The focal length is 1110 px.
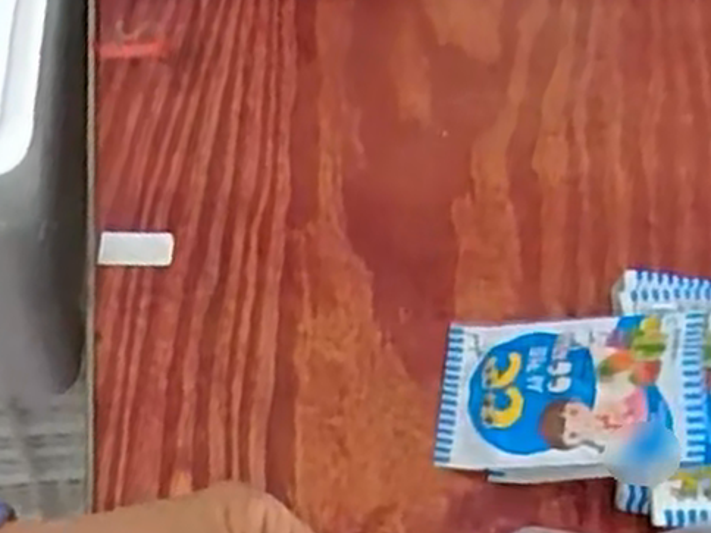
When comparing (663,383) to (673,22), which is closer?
(663,383)

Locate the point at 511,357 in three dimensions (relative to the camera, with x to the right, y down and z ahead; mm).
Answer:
(65, 38, 463)

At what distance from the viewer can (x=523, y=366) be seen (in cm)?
45.7

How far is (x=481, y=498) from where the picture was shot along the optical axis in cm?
44.5

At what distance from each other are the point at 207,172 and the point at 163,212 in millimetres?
30

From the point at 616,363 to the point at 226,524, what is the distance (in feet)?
0.599

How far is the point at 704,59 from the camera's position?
0.594 metres

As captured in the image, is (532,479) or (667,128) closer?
(532,479)

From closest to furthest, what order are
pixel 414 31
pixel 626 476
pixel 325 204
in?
pixel 626 476 → pixel 325 204 → pixel 414 31

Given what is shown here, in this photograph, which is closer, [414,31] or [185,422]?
[185,422]

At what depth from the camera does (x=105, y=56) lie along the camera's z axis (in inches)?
21.80

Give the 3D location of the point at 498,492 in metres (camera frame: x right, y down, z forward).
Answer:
(0.057, 0.091, 0.446)

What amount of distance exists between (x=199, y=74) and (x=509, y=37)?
164 mm

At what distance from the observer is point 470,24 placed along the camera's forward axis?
23.38 inches

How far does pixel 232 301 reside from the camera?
1.601ft

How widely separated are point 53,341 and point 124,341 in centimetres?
17.6

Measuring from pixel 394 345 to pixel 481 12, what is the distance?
0.686 ft

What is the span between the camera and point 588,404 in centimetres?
43.8

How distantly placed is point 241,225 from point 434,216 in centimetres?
8.8

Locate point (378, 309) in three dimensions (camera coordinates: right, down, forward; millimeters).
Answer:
(10, 19, 486)

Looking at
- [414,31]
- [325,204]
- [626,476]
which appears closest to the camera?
[626,476]

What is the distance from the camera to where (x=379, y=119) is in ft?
1.770

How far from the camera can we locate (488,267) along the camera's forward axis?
51.4 cm
